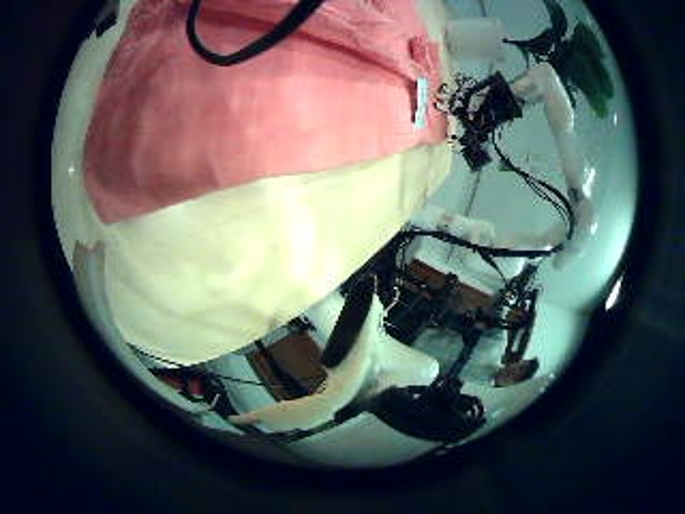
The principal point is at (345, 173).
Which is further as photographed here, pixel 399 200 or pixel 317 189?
pixel 399 200

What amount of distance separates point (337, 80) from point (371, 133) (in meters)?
0.082

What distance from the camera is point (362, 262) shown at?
0.342 metres

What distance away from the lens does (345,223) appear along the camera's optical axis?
25.9 cm

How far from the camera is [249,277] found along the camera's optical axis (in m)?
0.159

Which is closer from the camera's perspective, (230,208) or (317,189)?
(230,208)

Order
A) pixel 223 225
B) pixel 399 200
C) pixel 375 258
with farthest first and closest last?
pixel 375 258 → pixel 399 200 → pixel 223 225

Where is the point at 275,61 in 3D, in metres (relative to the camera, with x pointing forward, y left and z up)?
(0.109, 0.057, 0.092)

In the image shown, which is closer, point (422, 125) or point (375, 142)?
point (375, 142)

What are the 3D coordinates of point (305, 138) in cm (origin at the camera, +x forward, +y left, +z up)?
(14.4, 3.7, 3.2)

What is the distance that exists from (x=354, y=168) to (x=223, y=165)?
0.171 m

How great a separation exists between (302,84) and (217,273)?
0.216 m

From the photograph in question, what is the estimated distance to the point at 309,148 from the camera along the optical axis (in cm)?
15.0

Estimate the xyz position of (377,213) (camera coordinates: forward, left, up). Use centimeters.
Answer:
(32.2, -6.7, -8.1)

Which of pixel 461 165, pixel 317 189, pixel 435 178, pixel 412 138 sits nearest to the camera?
pixel 317 189

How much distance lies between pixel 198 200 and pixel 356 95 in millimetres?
193

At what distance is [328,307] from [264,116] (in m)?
0.348

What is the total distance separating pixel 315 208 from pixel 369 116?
0.137m

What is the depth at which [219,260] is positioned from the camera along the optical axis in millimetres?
130

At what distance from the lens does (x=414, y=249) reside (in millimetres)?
1435

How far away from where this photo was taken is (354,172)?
9.43 inches

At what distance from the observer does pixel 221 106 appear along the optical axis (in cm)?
9.0

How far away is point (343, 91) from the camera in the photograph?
0.162 meters
